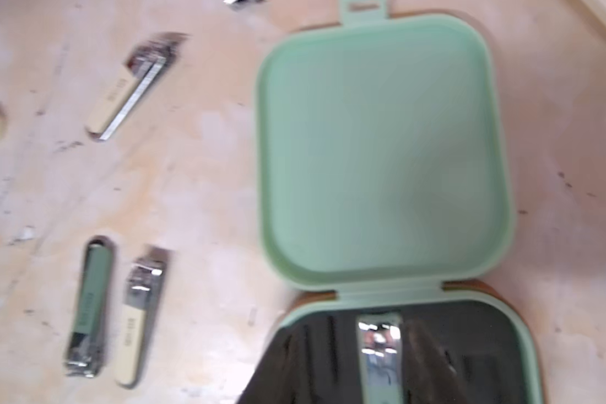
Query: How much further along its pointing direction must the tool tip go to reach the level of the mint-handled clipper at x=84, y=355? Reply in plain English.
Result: Estimated 5.2 cm.
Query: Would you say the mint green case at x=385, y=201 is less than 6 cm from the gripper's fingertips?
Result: nope
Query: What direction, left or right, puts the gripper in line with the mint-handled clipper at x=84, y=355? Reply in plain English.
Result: Easy: left.
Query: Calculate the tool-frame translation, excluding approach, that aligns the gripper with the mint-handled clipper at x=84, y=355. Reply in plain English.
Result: Move the gripper 12.3 cm left and 7.1 cm down.
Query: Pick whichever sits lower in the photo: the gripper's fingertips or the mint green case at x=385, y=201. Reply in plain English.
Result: In the photo, the gripper's fingertips appear lower than the mint green case at x=385, y=201.
